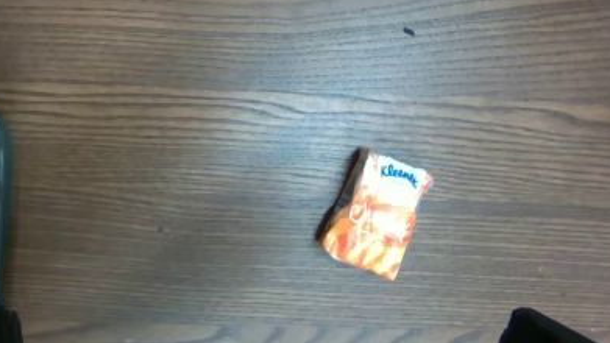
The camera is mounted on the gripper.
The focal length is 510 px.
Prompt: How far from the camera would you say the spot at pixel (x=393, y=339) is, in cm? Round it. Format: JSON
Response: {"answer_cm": 37}

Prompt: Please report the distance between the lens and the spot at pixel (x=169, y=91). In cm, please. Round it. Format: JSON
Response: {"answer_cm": 34}

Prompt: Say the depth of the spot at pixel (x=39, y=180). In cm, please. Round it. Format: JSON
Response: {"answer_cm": 33}

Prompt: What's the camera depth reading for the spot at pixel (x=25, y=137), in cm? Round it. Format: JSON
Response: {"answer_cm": 33}

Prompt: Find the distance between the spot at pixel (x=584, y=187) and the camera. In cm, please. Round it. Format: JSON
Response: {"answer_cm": 38}

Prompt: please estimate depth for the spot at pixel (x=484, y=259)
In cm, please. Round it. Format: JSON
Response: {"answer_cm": 38}

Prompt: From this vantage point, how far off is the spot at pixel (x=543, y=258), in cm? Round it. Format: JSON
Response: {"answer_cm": 38}

